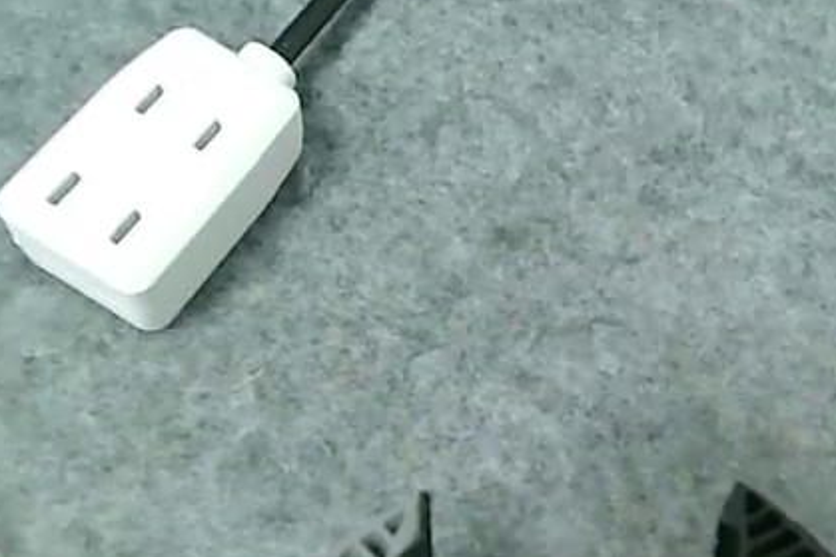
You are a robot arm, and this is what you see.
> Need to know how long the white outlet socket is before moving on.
I'd put the white outlet socket at 5 centimetres.
